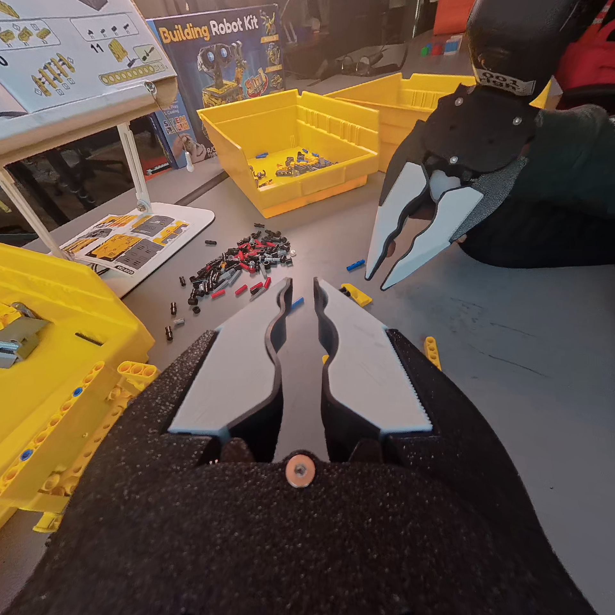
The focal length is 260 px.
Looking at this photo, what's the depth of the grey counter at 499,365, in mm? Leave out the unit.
208

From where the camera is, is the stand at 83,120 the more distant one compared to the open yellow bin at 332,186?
No.

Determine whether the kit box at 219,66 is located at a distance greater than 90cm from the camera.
No.

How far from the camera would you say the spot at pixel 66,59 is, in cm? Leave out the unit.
24.8

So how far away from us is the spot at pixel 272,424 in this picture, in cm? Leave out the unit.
7.5

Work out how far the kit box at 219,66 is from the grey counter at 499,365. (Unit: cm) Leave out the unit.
70.3

